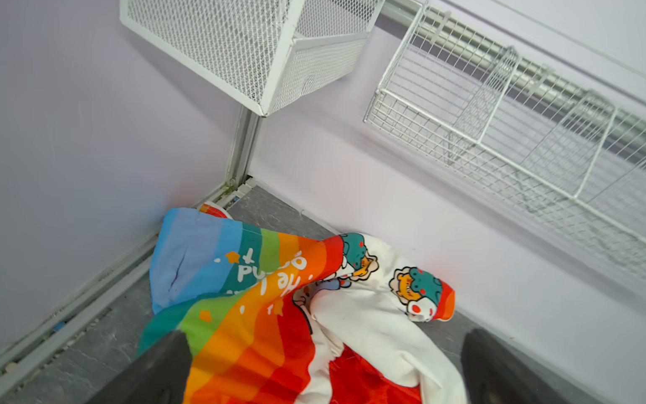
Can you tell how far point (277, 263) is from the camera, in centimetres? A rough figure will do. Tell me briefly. From the lens, point (277, 263) is about 47 centimetres away.
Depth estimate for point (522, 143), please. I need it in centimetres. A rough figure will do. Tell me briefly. Point (522, 143) has a depth from the camera of 42 centimetres.
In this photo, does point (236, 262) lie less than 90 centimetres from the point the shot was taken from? yes
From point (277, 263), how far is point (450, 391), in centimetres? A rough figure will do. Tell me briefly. distance from point (277, 263) to point (450, 391) is roughly 29 centimetres
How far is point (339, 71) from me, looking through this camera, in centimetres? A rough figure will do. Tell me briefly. Point (339, 71) lies at roughly 35 centimetres from the camera.
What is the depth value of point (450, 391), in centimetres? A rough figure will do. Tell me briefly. The depth of point (450, 391) is 39 centimetres.
